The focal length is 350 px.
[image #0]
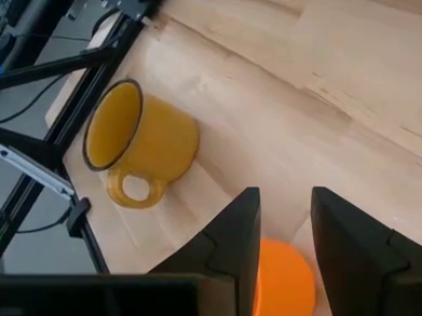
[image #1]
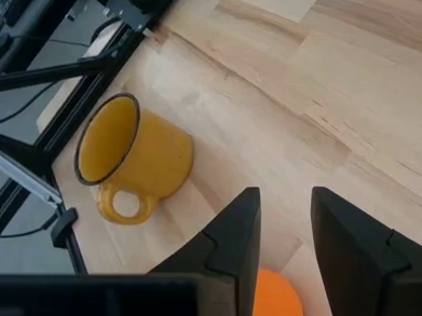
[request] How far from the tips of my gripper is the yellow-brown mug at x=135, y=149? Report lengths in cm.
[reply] 29cm
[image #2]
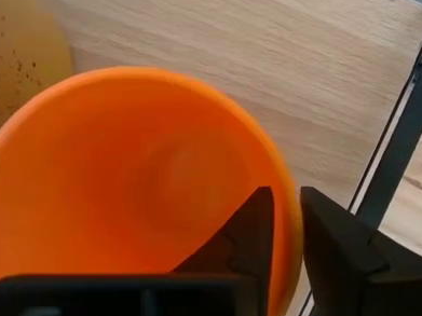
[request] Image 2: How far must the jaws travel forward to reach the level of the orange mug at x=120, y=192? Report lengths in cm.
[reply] 3cm
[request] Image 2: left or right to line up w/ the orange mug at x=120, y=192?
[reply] Left
